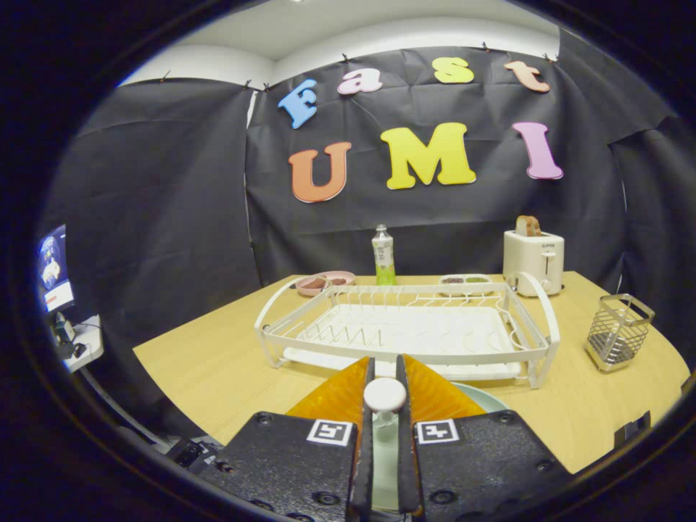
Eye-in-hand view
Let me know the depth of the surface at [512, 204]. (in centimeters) approx. 68.0 centimeters
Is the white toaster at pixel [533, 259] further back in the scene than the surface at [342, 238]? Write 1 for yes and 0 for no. 0
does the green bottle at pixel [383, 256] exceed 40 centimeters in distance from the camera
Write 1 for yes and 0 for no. 1
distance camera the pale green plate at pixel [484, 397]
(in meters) approx. 0.178 meters
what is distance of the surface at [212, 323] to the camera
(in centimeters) approx. 56.3 centimeters
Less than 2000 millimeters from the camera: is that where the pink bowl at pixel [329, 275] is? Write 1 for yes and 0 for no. 1
